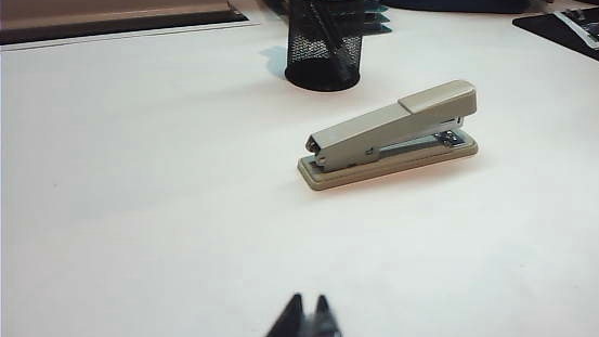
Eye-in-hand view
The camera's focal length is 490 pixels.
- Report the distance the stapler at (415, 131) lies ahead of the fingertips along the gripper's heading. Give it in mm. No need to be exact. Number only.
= 274
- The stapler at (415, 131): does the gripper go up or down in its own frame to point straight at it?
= down
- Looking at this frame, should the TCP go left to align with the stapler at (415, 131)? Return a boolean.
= false
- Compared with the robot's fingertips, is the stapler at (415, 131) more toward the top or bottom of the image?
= top
